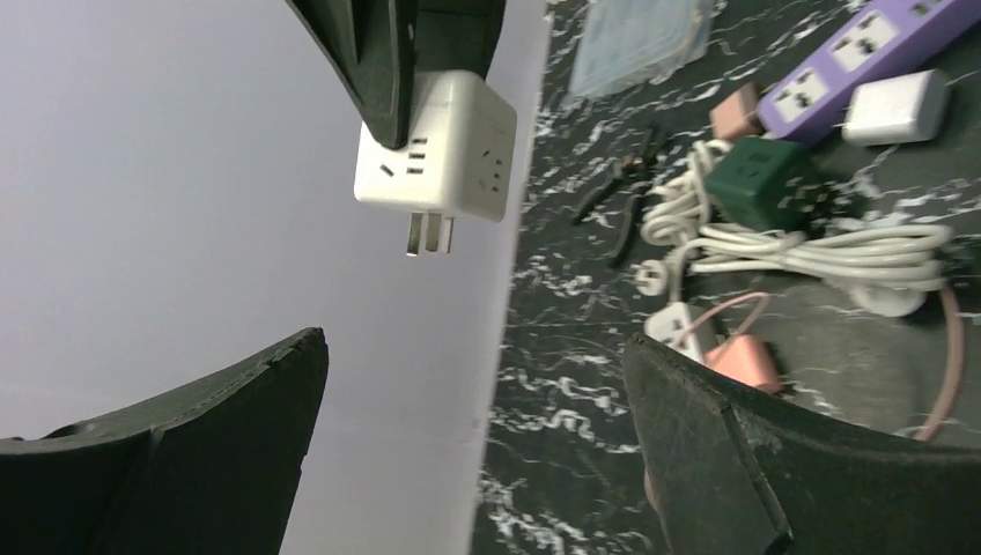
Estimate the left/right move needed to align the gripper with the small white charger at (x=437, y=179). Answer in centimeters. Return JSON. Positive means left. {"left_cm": 1.6}
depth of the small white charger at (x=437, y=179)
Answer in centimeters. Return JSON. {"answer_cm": 20.6}
